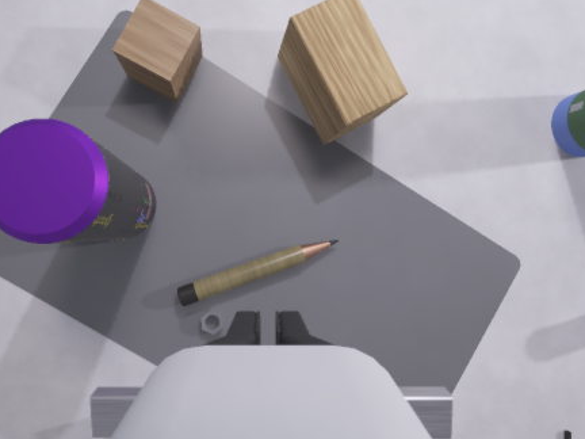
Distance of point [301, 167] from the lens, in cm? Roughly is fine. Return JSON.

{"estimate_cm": 31}

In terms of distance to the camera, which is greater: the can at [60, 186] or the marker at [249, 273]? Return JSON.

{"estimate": "marker"}

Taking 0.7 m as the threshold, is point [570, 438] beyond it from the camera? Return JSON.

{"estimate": false}

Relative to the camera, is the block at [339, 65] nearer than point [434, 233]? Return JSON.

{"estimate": true}

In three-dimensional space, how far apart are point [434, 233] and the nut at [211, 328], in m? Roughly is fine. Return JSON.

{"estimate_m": 0.19}

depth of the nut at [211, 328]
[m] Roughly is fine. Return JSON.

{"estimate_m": 0.28}

